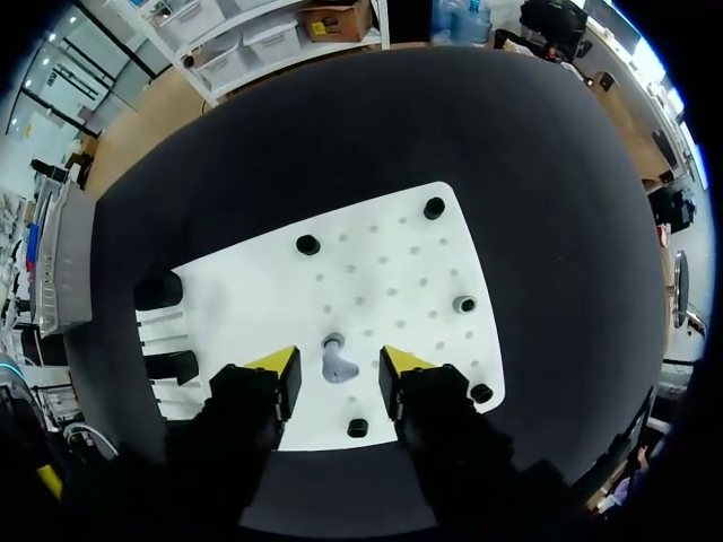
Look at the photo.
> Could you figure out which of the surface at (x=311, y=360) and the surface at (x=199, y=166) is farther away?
surface at (x=199, y=166)
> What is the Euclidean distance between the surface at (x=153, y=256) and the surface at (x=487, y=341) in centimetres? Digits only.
28.9
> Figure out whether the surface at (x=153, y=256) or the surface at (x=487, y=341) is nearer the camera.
surface at (x=487, y=341)
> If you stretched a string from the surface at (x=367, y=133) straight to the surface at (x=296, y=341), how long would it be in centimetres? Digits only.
15.4
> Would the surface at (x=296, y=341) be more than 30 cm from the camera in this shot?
no
